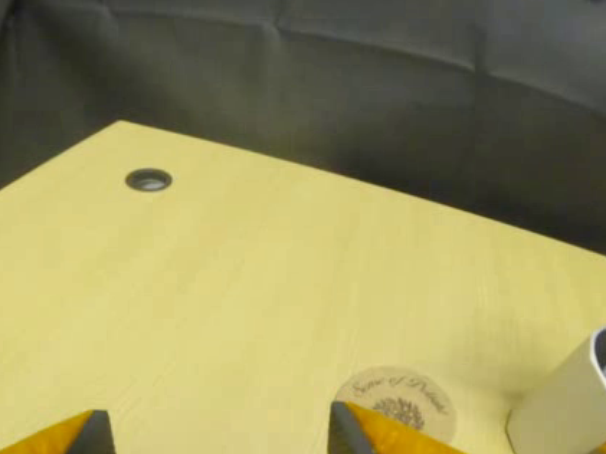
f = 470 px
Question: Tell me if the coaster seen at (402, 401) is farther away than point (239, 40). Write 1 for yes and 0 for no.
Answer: 0

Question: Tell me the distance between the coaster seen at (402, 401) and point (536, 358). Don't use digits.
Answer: Seven inches

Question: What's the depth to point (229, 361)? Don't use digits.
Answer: Thirteen inches

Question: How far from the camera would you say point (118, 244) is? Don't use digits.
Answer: Seventeen inches

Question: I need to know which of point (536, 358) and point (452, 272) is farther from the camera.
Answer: Point (452, 272)

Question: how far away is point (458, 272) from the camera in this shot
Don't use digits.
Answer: Twenty inches

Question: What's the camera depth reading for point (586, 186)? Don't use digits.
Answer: Twenty-six inches

